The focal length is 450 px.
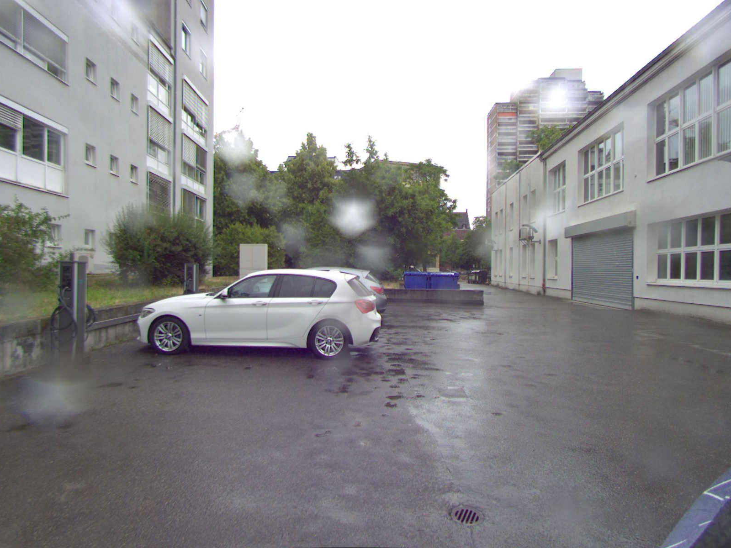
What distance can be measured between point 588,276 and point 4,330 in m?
22.9

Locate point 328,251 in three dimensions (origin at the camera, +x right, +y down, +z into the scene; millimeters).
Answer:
(-2176, -1222, 26131)

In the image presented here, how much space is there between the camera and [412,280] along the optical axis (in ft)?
73.6

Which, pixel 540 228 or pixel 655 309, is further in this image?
pixel 540 228

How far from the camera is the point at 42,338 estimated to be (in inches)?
249

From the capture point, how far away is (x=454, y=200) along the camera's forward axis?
57.6 m

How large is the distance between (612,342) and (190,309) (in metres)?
8.33

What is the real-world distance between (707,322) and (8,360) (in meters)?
15.7

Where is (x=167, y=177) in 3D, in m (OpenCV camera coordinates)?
(-10.47, -4.92, 23.67)

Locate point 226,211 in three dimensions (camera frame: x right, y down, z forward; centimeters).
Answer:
(-1213, -522, 3921)

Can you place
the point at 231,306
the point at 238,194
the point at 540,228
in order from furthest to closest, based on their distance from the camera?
the point at 238,194
the point at 540,228
the point at 231,306

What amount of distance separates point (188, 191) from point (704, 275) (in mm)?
25142

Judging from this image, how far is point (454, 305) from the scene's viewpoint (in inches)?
677

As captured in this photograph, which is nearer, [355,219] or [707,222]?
[707,222]

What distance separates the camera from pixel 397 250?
96.5 ft

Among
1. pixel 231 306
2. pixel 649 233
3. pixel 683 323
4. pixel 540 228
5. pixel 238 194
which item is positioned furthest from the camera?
pixel 238 194

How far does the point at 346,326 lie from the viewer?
747 centimetres

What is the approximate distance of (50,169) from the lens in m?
14.8

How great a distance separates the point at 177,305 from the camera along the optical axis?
294 inches

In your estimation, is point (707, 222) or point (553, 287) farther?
point (553, 287)

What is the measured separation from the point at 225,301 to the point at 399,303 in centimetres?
1057

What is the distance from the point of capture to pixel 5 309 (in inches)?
280

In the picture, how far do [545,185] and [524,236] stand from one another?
4049 mm
